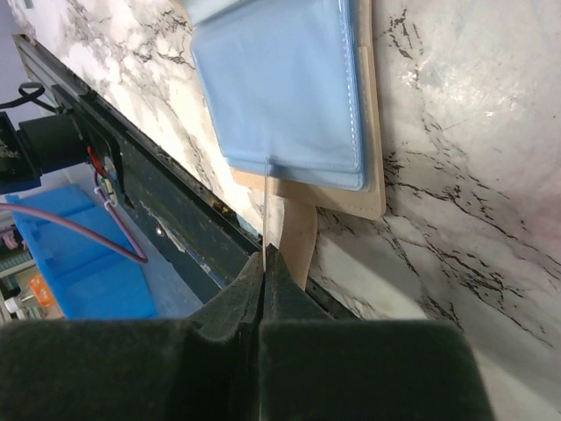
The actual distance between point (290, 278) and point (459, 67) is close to 8 centimeters.
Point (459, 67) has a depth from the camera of 9 centimeters.
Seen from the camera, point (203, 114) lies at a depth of 20 centimeters.
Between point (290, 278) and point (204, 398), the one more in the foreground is point (204, 398).
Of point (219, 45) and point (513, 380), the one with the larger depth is point (219, 45).
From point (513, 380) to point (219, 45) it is 17 centimeters.
